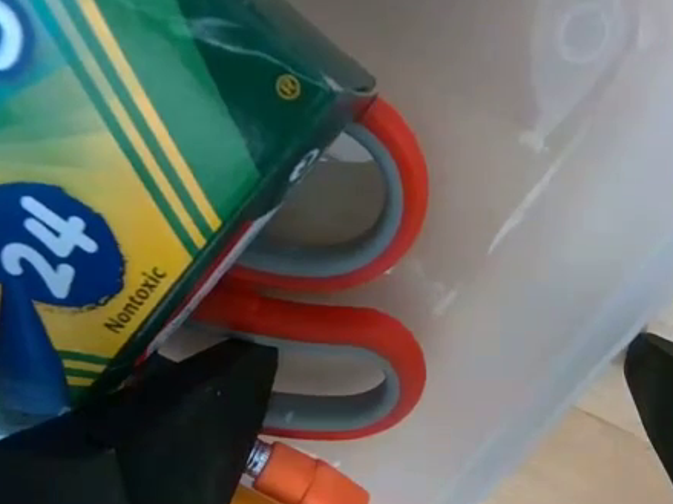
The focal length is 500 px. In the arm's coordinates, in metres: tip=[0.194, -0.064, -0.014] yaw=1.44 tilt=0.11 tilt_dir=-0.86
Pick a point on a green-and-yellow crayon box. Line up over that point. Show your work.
Green-and-yellow crayon box: pixel (80, 218)
Going straight down, the gripper lands at: (451, 351)
Gap right in the picture ≈ -0.048 m
Gap up in the picture ≈ 0.042 m
Picture right, in the arm's axes = (cos(yaw), sin(yaw)) = (cos(1.44), sin(1.44)) = (0.130, 0.991)
Picture up, in the arm's axes = (-sin(yaw), cos(yaw)) = (-0.991, 0.130)
Move = gap right × picture right + gap up × picture up = -0.048 × (0.130, 0.991) + 0.042 × (-0.991, 0.130) = (-0.048, -0.042) m
Target = tip + move = (0.194, -0.064) + (-0.048, -0.042) = (0.146, -0.106) m
Distance to move = √((-0.048)² + (-0.042)²) = 0.064 m
Lined up before the move (within 0.02 m)? 0.064 ≥ 0.02, so no
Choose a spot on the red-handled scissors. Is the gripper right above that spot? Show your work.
Red-handled scissors: pixel (365, 324)
Going straight down, the gripper lands at: (451, 351)
Gap right in the picture ≈ -0.018 m
Gap up in the picture ≈ 0.011 m
Picture right, in the arm's axes = (cos(yaw), sin(yaw)) = (cos(1.44), sin(1.44)) = (0.130, 0.991)
Picture up, in the arm's axes = (-sin(yaw), cos(yaw)) = (-0.991, 0.130)
Move = gap right × picture right + gap up × picture up = -0.018 × (0.130, 0.991) + 0.011 × (-0.991, 0.130) = (-0.013, -0.016) m
Target = tip + move = (0.194, -0.064) + (-0.013, -0.016) = (0.181, -0.080) m
Distance to move = √((-0.013)² + (-0.016)²) = 0.021 m
Lined up (within 0.02 m)? 0.021 ≥ 0.02, so no
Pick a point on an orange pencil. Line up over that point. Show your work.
Orange pencil: pixel (302, 486)
Going straight down, the gripper lands at: (451, 351)
Gap right in the picture ≈ -0.031 m
Gap up in the picture ≈ -0.026 m
Picture right, in the arm's axes = (cos(yaw), sin(yaw)) = (cos(1.44), sin(1.44)) = (0.130, 0.991)
Picture up, in the arm's axes = (-sin(yaw), cos(yaw)) = (-0.991, 0.130)
Move = gap right × picture right + gap up × picture up = -0.031 × (0.130, 0.991) + (-0.026) × (-0.991, 0.130) = (0.022, -0.034) m
Target = tip + move = (0.194, -0.064) + (0.022, -0.034) = (0.216, -0.098) m
Distance to move = √(0.022² + (-0.034)²) = 0.040 m
Lined up before the move (within 0.02 m)? 0.040 ≥ 0.02, so no
